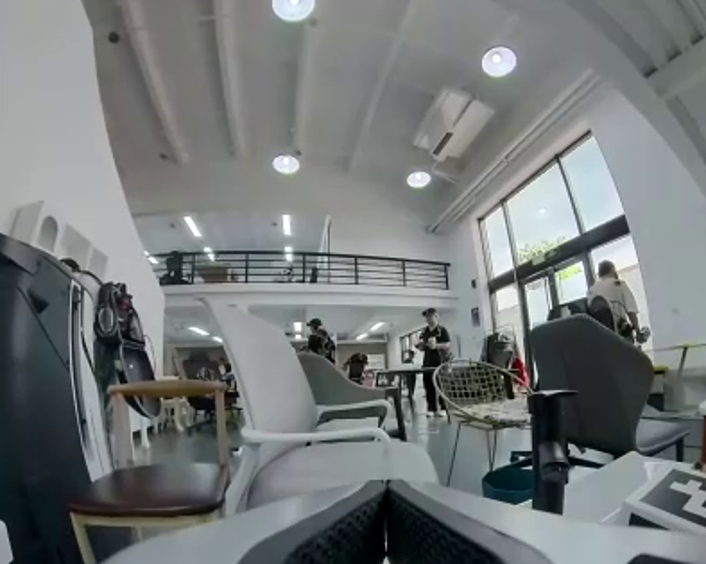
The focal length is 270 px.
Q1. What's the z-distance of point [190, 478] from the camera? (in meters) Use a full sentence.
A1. From the lens, point [190, 478] is about 0.57m away.

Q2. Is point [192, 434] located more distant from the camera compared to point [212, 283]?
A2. no

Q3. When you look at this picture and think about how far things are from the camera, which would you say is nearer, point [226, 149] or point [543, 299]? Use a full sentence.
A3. Between point [226, 149] and point [543, 299], the one that comes first in depth is point [543, 299].

